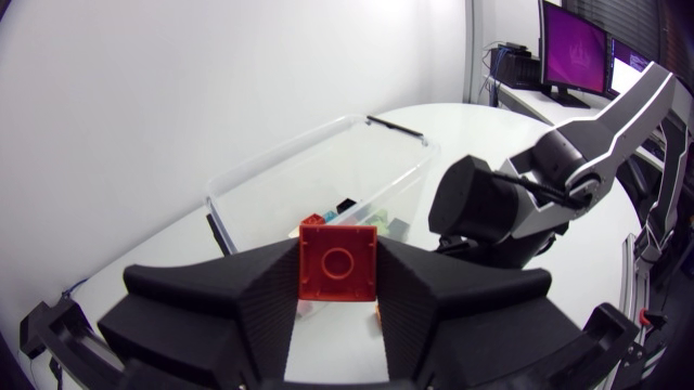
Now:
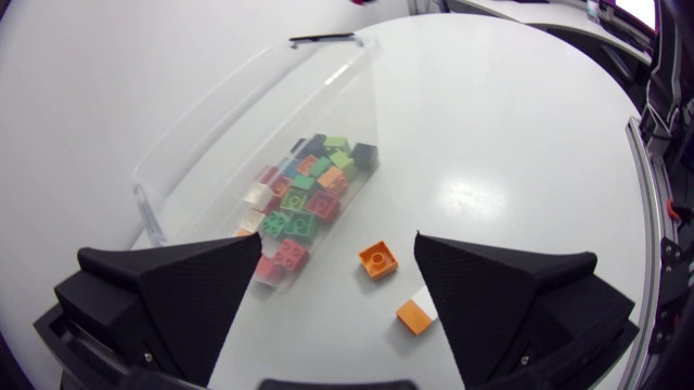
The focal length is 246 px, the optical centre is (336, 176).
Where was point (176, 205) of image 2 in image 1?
[233, 222]
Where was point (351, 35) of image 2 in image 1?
[421, 135]
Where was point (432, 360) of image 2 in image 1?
out of view
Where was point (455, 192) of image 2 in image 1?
hidden
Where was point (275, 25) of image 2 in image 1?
[345, 81]
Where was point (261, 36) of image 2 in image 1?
[331, 88]
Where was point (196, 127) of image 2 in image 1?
[271, 165]
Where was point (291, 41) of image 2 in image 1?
[367, 118]
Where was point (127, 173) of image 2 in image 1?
[176, 169]
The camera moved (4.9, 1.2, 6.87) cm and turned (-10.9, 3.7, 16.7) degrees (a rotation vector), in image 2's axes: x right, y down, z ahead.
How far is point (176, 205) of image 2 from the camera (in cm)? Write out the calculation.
In image 1: (233, 222)
Lens distortion: too large to triangulate
Depth ≈ 26.3 cm
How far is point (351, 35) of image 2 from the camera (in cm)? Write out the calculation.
In image 1: (421, 135)
Lens distortion: too large to triangulate
Depth ≈ 24.3 cm
